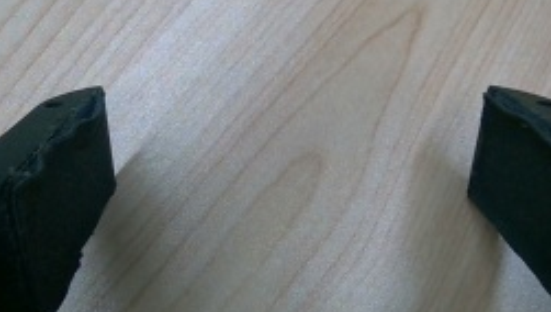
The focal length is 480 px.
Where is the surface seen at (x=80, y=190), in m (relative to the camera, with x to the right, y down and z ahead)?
(-0.033, 0.006, 0.080)

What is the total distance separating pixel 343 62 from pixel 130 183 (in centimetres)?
5.6

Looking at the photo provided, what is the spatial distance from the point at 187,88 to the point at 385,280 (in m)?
0.06

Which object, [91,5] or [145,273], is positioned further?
[91,5]

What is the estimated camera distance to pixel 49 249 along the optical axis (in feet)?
0.23

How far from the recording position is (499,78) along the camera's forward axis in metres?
0.11

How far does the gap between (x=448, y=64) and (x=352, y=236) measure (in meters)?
0.05

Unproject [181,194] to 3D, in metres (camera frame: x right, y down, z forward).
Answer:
(-0.020, 0.008, 0.100)

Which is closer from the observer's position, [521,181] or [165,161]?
[521,181]

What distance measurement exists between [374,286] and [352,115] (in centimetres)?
3.7

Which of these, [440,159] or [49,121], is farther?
[440,159]

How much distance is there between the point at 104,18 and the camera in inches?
4.55

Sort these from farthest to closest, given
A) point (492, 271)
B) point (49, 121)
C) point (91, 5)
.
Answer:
point (91, 5) → point (492, 271) → point (49, 121)

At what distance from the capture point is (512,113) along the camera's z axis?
0.261 ft

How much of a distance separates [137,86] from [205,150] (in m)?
0.02

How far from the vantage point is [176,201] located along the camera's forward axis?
0.10 m

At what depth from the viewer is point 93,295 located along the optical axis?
92 mm

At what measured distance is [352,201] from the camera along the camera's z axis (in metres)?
0.10

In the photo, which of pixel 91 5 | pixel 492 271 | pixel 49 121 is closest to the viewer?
pixel 49 121

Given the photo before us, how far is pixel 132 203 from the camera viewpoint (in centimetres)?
9.9

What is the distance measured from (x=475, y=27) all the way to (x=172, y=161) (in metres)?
0.08

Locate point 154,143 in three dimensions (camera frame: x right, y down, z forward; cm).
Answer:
(-2.7, -0.3, 10.4)

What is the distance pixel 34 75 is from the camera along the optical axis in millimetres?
109
